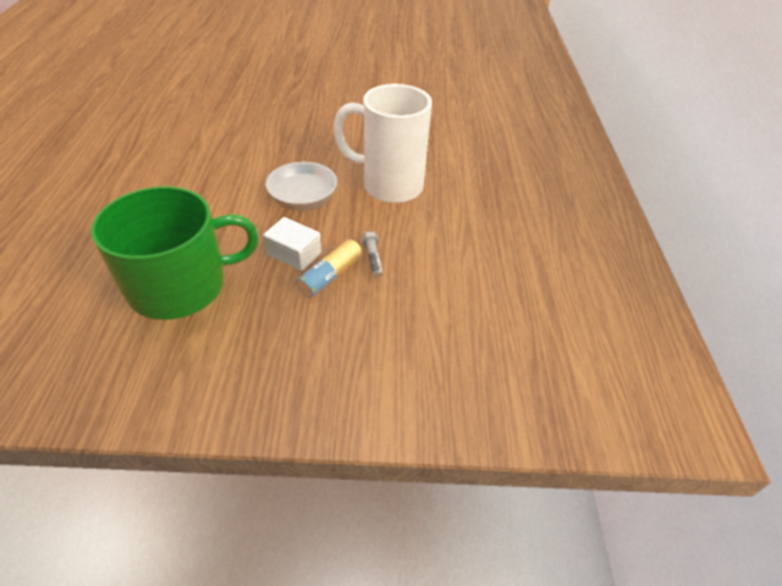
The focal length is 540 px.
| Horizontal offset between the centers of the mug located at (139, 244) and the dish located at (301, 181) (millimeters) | 178 |
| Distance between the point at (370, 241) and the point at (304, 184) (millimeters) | 129 |
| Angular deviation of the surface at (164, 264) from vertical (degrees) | 0 |
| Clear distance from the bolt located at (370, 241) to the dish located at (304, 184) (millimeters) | 69 |
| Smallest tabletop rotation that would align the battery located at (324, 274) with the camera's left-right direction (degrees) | 53 |
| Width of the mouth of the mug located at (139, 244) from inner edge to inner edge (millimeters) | 88 |
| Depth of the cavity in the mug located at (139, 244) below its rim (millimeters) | 72 |
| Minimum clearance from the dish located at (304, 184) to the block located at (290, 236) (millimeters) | 39 |
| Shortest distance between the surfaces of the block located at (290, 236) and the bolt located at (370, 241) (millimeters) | 41 |
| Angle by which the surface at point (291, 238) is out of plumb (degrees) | 89 |
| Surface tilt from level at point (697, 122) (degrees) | 90 |
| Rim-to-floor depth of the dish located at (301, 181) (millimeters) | 12 |
